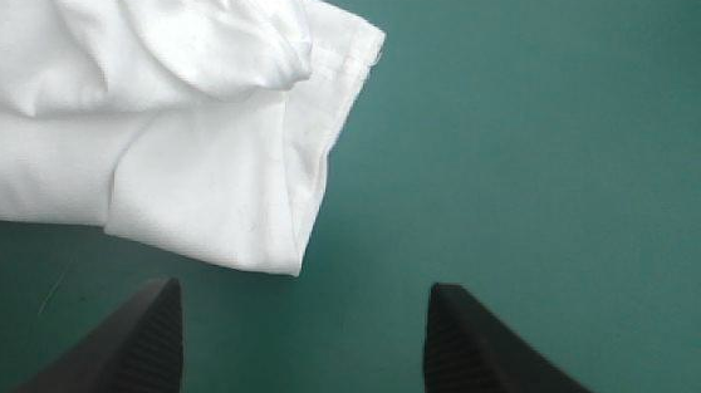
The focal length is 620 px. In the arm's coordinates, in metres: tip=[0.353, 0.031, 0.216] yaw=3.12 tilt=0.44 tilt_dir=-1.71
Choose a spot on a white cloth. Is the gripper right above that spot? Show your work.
White cloth: at (168, 129)
Where the gripper would land: (281, 266)
Offset right in the image ≈ -0.047 m
Offset up in the image ≈ 0.054 m
Image right, in the arm's axes = (cos(yaw), sin(yaw)) = (cos(3.12), sin(3.12)) = (-1.000, 0.022)
Image up, in the arm's axes = (-sin(yaw), cos(yaw)) = (-0.022, -1.000)
Move = offset right · image right + offset up · image up = -0.047 · (-1.000, 0.022) + 0.054 · (-0.022, -1.000) = (0.046, -0.055) m
Goal = tip + move = (0.353, 0.031) + (0.046, -0.055) = (0.399, -0.024) m
Length of the move = √(0.046² + (-0.055)²) = 0.072 m
Lined up (within 0.02 m)? 0.072 ≥ 0.02, so no
